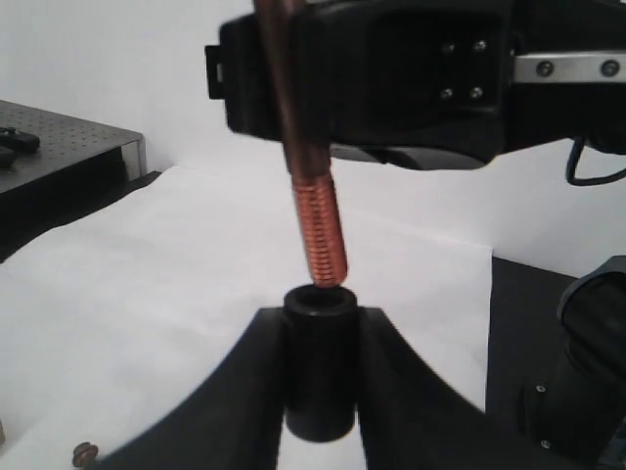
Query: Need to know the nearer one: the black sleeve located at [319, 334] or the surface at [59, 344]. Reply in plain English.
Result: Of the black sleeve located at [319, 334] and the surface at [59, 344], nearest the camera position is the black sleeve located at [319, 334].
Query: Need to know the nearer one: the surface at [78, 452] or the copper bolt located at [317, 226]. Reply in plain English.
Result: Of the surface at [78, 452] and the copper bolt located at [317, 226], nearest the camera position is the copper bolt located at [317, 226].
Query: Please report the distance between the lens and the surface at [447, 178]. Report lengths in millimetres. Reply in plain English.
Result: In this image, the depth of the surface at [447, 178] is roughly 725 millimetres.
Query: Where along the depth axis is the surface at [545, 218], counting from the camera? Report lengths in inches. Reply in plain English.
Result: In camera coordinates, the surface at [545, 218] has a depth of 27.5 inches.
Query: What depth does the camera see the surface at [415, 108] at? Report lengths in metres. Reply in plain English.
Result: The camera sees the surface at [415, 108] at a depth of 0.115 metres.
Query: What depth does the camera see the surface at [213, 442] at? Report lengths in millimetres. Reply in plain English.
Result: The distance between the lens and the surface at [213, 442] is 65 millimetres.
